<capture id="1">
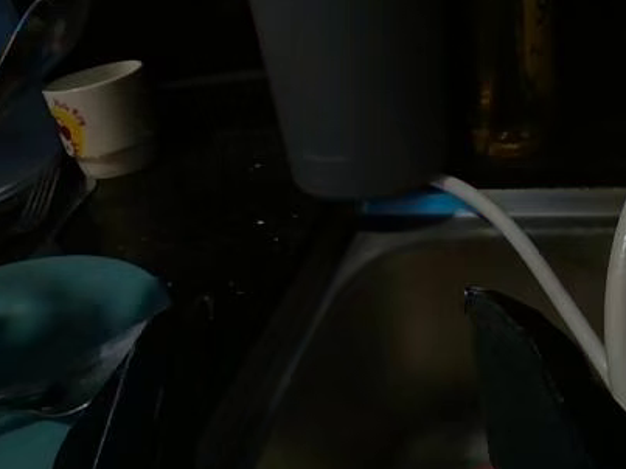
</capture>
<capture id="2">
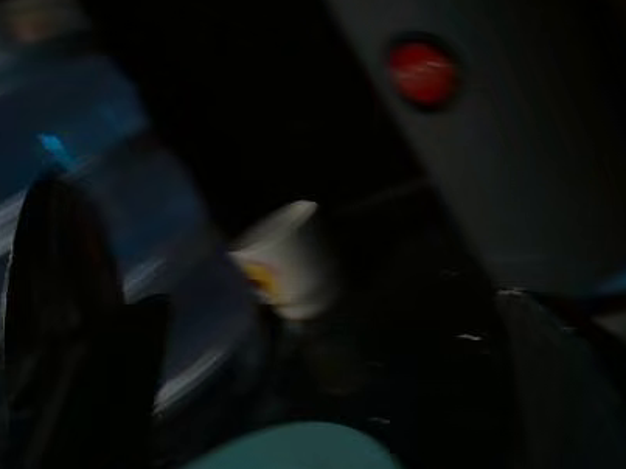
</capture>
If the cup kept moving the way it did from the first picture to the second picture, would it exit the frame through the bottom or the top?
The bottom.
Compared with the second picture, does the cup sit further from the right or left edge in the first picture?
Right.
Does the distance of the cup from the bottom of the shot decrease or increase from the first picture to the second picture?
Decrease.
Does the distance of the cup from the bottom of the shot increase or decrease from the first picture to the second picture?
Decrease.
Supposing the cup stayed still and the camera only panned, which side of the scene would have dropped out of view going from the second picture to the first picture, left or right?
Left.
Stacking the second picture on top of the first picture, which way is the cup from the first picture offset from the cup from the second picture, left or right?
Left.
